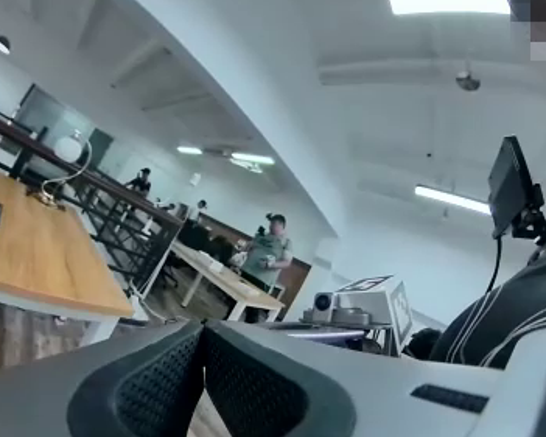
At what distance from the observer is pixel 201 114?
4952 millimetres

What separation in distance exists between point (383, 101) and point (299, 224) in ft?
9.523

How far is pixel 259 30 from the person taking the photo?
2042 millimetres

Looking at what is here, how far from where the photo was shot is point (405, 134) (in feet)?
10.988

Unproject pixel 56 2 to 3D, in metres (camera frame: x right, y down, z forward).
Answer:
(-3.755, -4.300, 2.149)

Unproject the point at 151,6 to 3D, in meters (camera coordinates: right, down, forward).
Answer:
(-0.748, -1.540, 1.154)

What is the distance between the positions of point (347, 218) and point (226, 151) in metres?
3.102

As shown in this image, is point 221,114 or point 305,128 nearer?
point 305,128

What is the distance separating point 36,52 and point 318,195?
685.1 cm

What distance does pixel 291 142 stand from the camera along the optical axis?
2.856 meters

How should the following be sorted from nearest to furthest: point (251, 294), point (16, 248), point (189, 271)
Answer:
point (16, 248), point (251, 294), point (189, 271)

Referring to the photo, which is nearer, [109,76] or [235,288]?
[235,288]

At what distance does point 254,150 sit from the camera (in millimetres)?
5225

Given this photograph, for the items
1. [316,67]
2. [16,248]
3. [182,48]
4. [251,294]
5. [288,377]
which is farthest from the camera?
[316,67]

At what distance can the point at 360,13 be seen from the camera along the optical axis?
2.016 metres

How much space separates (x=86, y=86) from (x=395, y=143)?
6.703 m

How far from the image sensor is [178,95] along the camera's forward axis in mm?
4602

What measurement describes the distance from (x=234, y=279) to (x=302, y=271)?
9.870 ft

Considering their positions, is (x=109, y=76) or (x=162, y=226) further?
(x=109, y=76)

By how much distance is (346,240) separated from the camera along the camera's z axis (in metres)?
4.861

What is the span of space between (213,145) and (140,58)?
268.7 cm

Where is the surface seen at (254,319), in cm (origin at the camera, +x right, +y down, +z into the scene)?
(-17.3, 116.7, 264.9)

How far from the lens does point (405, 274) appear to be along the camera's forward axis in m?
4.166
